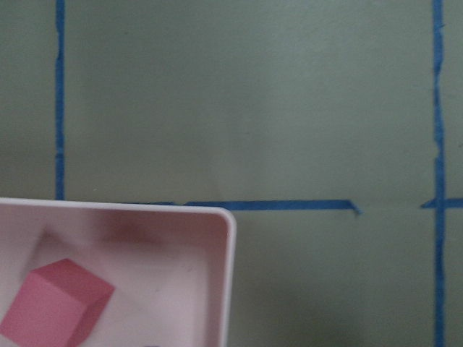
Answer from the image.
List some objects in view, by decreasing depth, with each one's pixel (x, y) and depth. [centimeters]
1. blue tape strip: [59, 29], 36.6 cm
2. pink plastic bin: [169, 268], 35.0 cm
3. blue tape strip: [257, 205], 34.9 cm
4. blue tape strip: [440, 199], 33.8 cm
5. red cube: [58, 303], 29.3 cm

